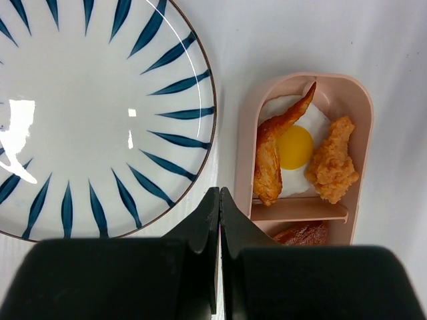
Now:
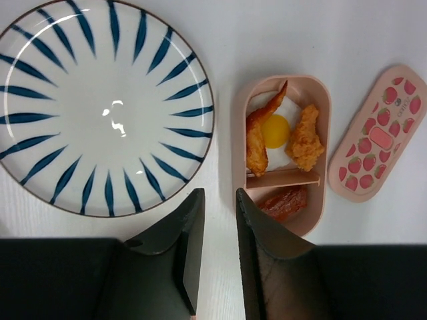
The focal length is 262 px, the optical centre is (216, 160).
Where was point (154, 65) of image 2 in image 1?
[139, 46]
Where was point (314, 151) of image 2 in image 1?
[346, 179]
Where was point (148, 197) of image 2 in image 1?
[119, 220]
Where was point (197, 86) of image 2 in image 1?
[196, 79]
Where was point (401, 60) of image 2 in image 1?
out of view
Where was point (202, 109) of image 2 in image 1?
[200, 111]
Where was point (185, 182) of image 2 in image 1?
[170, 205]
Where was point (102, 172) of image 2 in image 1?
[59, 183]
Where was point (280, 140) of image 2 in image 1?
[300, 159]
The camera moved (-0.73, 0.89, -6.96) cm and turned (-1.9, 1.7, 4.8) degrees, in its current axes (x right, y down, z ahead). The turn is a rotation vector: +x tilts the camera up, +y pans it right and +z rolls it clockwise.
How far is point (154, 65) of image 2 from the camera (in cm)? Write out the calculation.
Match in image 1: (139, 46)
Lens distortion: small
Without the rotation = (139, 46) rotated by (1.9, -1.7, -4.8) degrees = (119, 42)
Parallax in x = 119 - 154 = -35 px
Pixels from centre = 119 - 216 = -97 px
Depth = (focal length * move right - pixels from centre * move ahead) / parallax = (262 * (-0.73) - (-97) * (-6.96)) / (-35) = (-191.26 - 675.12) / (-35) = -866.38 / (-35) = 24.8 cm
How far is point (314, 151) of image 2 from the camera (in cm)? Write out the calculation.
Match in image 1: (346, 179)
Lens distortion: small
Without the rotation = (346, 179) rotated by (1.9, -1.7, -4.8) degrees = (337, 160)
Parallax in x = 337 - 314 = 23 px
Pixels from centre = 337 - 216 = 121 px
Depth = (focal length * move right - pixels from centre * move ahead) / parallax = (262 * (-0.73) - 121 * (-6.96)) / 23 = (-191.26 - (-842.16)) / 23 = 650.9 / 23 = 28.3 cm
